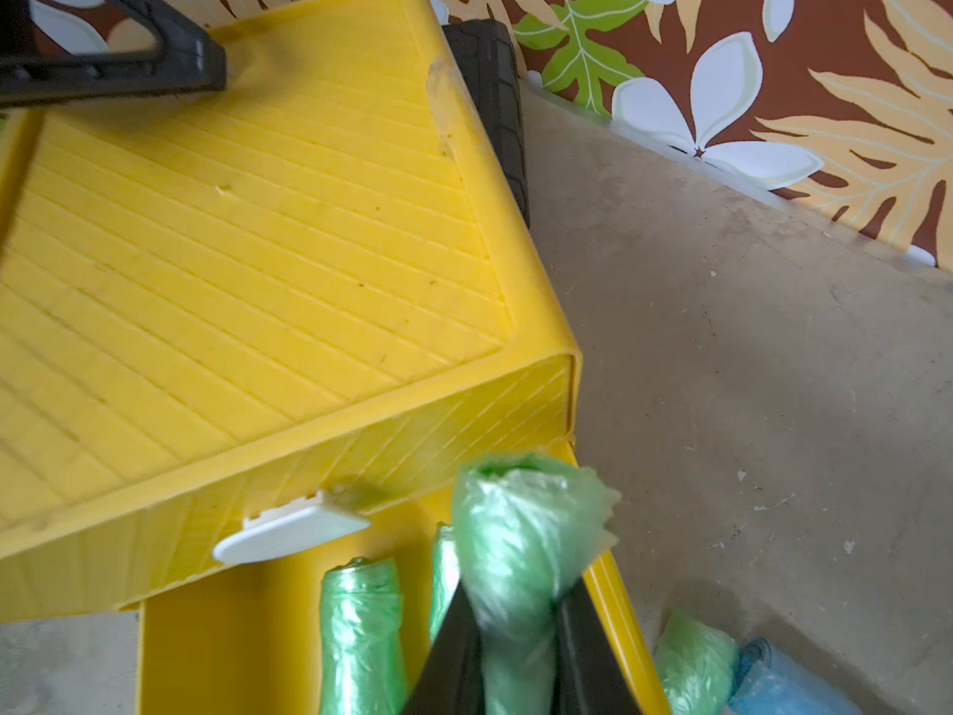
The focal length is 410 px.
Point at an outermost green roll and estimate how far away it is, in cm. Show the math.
Location: (366, 688)
Opposite edges: (321, 636), (399, 636)
Span in the image = 399 − 321 = 78 px
Actual span ≈ 3.2 cm
Distance from the camera = focal length × actual span / span in the image = 410 × 3.2 / 78 = 16.8 cm
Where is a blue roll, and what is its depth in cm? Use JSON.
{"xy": [777, 688], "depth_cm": 20.9}
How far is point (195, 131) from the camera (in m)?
0.160
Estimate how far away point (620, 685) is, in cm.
6.1
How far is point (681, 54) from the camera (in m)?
0.397
